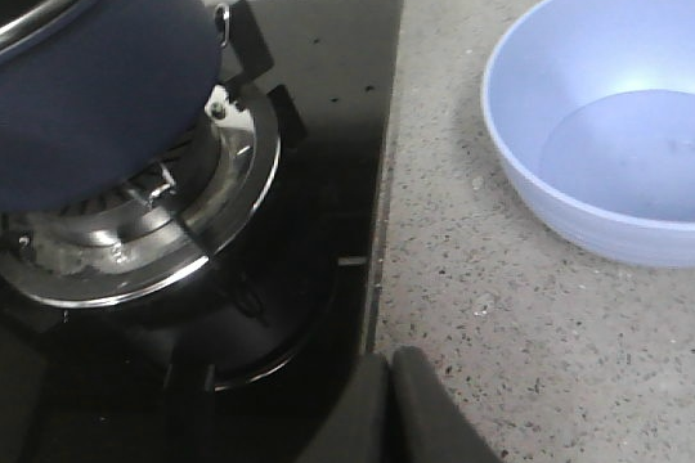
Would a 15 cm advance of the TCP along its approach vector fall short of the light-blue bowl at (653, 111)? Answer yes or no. yes
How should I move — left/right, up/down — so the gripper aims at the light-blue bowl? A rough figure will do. right 13 cm and up 1 cm
